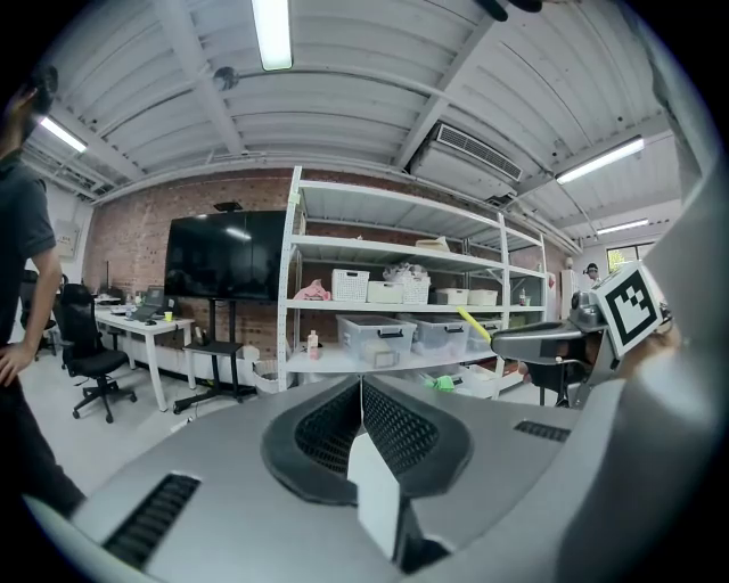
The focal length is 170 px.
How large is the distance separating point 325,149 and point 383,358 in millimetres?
2468

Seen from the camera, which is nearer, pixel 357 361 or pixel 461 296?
pixel 357 361

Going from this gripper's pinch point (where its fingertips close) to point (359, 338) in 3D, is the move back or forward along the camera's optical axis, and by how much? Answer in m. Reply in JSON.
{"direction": "forward", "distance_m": 0.906}

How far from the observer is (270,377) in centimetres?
148.8

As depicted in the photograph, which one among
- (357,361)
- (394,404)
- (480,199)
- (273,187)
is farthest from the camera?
(480,199)

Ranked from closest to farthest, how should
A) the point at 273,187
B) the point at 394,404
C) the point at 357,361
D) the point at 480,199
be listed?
the point at 394,404 < the point at 357,361 < the point at 273,187 < the point at 480,199

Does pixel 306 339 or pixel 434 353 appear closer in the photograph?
pixel 434 353

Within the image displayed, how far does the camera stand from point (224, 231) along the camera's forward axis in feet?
3.76

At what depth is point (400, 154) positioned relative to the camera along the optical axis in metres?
1.76

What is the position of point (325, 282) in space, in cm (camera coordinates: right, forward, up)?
(-38.9, 172.0, 9.9)

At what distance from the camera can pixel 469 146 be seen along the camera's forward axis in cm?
130.0

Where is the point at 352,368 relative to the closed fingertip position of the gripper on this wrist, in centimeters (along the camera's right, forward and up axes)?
(-8.1, 98.8, -45.5)

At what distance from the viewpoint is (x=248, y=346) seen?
1580 mm

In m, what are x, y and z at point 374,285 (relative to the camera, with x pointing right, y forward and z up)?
(0.073, 1.169, 0.051)

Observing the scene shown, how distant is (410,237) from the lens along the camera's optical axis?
193.0 centimetres

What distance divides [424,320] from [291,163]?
89.29 inches

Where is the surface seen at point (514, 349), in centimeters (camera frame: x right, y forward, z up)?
(16.0, 14.3, -6.0)

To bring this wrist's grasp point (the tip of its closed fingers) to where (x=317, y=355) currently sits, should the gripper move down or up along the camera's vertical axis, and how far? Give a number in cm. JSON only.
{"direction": "down", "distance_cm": 39.2}

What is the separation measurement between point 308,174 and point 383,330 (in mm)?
1926

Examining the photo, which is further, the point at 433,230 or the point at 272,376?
the point at 433,230

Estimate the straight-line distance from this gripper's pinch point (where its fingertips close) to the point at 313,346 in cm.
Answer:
112.8

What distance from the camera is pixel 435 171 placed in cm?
172.0

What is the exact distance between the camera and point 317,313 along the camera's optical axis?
5.624 ft

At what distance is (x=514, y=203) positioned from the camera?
2.02 m

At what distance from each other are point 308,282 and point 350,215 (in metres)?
0.80

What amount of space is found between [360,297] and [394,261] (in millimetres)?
642

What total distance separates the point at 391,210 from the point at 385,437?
1.62 meters
